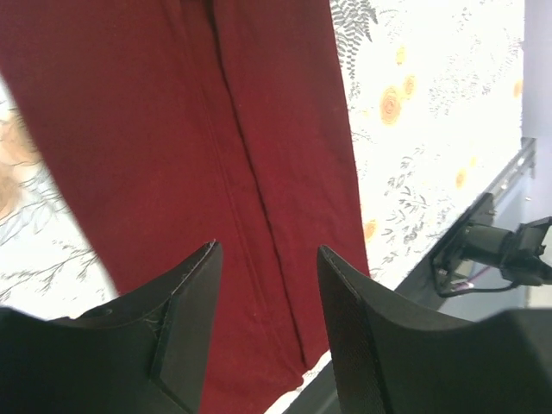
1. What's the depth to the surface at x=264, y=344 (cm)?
32.6 cm.
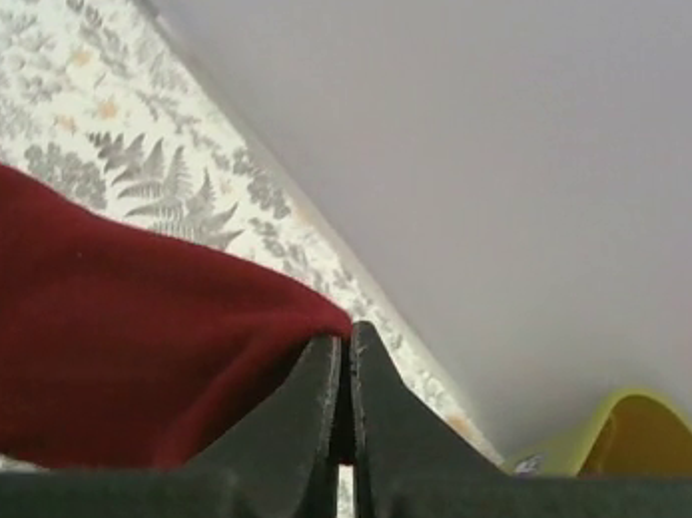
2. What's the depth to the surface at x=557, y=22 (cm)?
58.7 cm.
